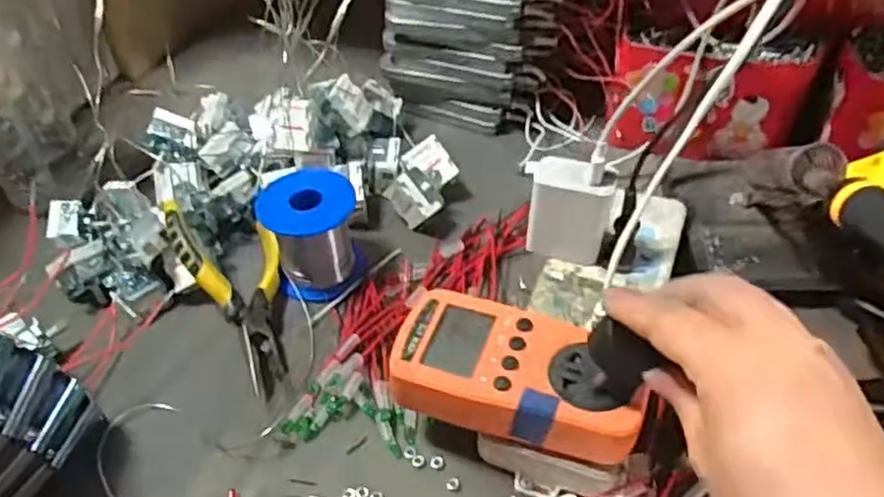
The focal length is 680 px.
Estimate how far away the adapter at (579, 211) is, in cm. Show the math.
Opposite edges: (574, 159), (575, 264)
Real span ≈ 6.4 cm
Span in pixels = √((575 − 574)² + (264 − 159)²) = 105 px
Depth = focal length × real span / span in pixels = 680 × 6.4 / 105 = 41.4 cm
